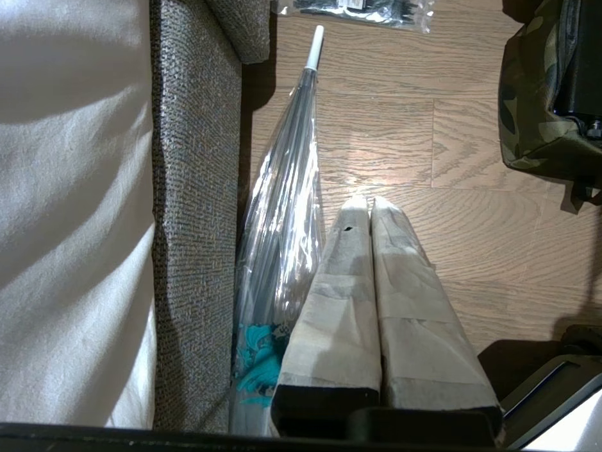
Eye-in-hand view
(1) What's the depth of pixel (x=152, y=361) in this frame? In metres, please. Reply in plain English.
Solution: Pixel (x=152, y=361) lies at roughly 0.266 m from the camera.
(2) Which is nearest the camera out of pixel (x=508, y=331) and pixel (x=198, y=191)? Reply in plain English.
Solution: Depth-wise, of pixel (x=508, y=331) and pixel (x=198, y=191), the nearer is pixel (x=198, y=191).
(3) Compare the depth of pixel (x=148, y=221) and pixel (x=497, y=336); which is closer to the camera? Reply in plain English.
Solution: Between pixel (x=148, y=221) and pixel (x=497, y=336), the one closer to the camera is pixel (x=148, y=221).
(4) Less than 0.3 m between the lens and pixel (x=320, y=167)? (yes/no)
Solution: no
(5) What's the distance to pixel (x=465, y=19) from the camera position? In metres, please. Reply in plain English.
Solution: The distance between the lens and pixel (x=465, y=19) is 0.598 m.
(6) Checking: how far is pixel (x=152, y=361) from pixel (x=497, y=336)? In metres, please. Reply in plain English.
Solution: Measured point to point, pixel (x=152, y=361) and pixel (x=497, y=336) are 0.491 m apart.
